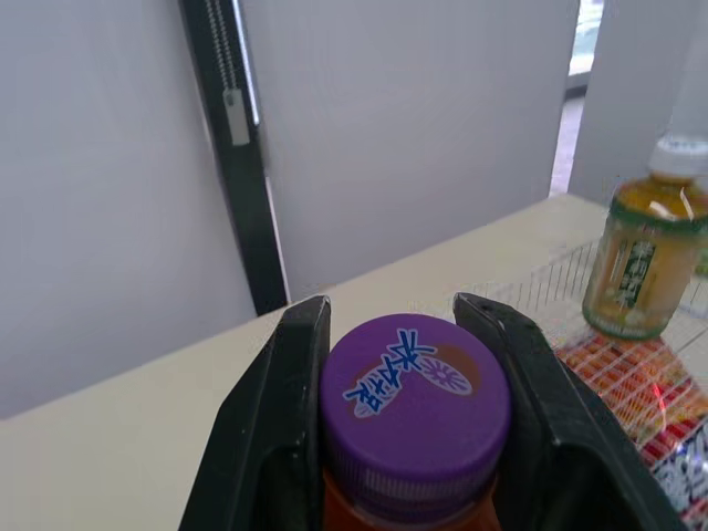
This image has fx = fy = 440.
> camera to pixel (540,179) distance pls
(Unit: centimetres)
~105.9 cm
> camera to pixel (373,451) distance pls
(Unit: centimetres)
~6.2 cm
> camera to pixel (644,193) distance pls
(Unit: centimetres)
~28.3 cm
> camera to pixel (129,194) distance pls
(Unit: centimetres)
~61.7 cm
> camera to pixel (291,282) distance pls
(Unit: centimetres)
~83.4 cm
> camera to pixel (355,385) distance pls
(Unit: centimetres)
~7.0 cm
